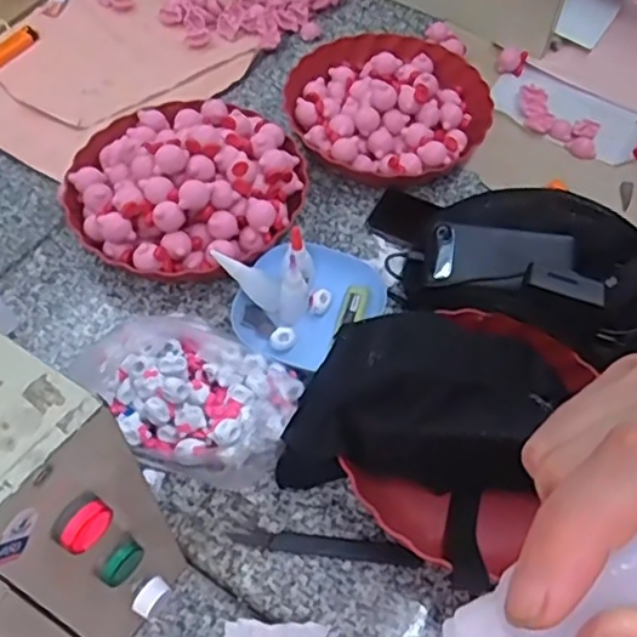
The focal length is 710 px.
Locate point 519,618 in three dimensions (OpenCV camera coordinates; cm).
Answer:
(4.1, 6.1, 14.6)

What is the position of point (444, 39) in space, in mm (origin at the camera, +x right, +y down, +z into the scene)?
(172, -381, 953)

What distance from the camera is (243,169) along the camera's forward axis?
2.305 ft

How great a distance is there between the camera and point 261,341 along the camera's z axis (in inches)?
27.66

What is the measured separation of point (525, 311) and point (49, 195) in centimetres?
53.0

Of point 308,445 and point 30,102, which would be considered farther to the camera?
point 30,102

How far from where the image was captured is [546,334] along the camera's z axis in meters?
0.655

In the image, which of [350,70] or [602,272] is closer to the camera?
[602,272]

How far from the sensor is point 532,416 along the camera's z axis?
55.7 centimetres

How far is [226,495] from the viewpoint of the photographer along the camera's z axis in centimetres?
62.5

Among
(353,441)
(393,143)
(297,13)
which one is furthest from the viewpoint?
(297,13)

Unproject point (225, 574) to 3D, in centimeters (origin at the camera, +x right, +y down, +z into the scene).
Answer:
(-7.4, 20.5, 59.0)

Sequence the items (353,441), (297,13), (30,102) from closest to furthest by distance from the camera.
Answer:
1. (353,441)
2. (30,102)
3. (297,13)

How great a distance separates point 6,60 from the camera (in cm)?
92.6

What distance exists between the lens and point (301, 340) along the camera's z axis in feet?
2.291

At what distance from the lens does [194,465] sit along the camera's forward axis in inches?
24.53

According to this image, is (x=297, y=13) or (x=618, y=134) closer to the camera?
(x=618, y=134)

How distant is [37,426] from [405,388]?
0.965 feet

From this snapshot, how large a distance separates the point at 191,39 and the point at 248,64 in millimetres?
93

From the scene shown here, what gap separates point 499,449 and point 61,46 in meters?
0.773

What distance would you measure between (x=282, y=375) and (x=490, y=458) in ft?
0.656

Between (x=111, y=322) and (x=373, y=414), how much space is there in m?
0.303

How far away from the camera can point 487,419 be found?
55.6 centimetres
